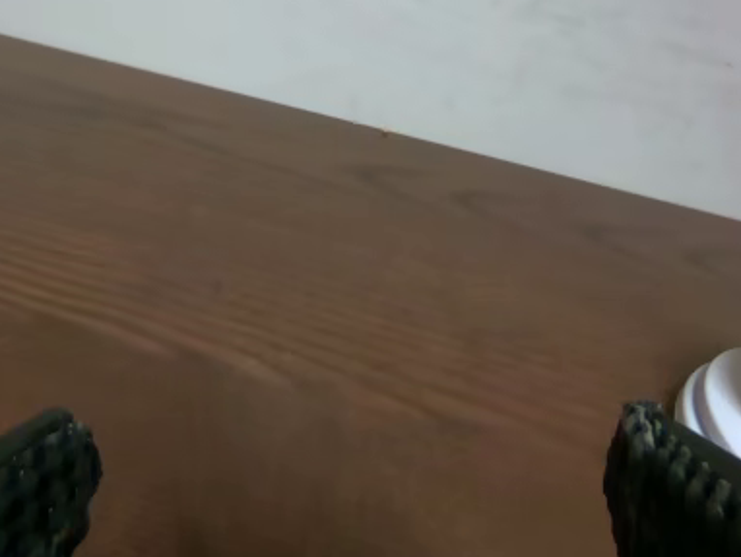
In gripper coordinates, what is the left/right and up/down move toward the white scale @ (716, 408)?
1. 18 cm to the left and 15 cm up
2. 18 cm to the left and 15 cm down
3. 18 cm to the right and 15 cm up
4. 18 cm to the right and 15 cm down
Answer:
4. 18 cm to the right and 15 cm down
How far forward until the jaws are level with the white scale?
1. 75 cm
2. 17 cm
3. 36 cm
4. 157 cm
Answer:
2. 17 cm
